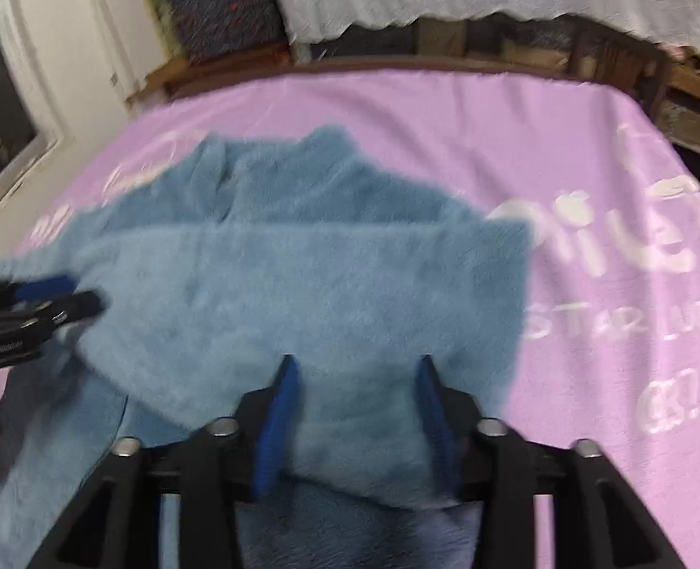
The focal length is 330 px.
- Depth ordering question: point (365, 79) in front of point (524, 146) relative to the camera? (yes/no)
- No
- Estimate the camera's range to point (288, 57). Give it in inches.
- 40.5 in
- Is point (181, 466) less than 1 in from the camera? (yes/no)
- No
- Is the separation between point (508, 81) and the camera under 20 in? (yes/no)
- Yes
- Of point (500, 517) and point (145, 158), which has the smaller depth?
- Point (500, 517)
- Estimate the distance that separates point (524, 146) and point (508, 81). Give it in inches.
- 7.2 in
